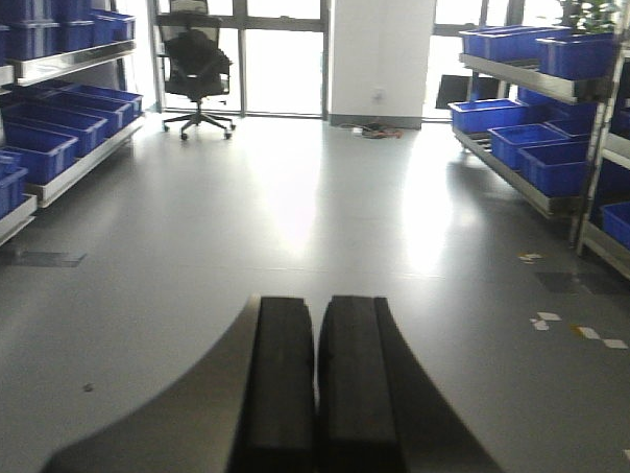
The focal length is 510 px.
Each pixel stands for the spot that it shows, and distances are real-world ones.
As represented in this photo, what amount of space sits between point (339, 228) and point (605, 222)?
45.70 inches

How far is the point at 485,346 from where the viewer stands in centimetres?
174.8

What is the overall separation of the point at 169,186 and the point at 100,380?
5.739ft

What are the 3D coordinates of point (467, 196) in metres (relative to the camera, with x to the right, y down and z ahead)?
(0.920, -0.241, 3.130)

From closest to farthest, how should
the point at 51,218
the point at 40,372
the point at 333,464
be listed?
the point at 333,464 < the point at 40,372 < the point at 51,218

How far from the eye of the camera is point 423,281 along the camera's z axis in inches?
83.87

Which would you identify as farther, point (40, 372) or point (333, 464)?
point (40, 372)

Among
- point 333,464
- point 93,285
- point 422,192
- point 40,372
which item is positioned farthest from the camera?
point 422,192

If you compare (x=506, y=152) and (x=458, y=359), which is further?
(x=506, y=152)

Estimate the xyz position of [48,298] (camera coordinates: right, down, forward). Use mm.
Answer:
(-969, 224, 1868)

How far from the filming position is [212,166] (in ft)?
11.391

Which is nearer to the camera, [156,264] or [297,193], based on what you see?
[156,264]

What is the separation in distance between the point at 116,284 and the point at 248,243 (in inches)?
24.59

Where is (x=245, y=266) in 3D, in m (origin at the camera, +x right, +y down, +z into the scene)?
(-0.291, 0.127, 2.162)

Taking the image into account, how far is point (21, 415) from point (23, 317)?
49.3 cm

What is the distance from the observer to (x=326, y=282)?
6.813ft

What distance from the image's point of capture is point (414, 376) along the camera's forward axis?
9.0cm

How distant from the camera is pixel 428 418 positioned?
79 millimetres

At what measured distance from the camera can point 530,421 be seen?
4.735ft

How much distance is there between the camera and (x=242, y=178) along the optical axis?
3.280 meters

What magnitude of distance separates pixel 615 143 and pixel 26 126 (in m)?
2.701

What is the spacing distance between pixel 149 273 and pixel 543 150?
6.916ft

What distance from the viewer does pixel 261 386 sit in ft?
0.284
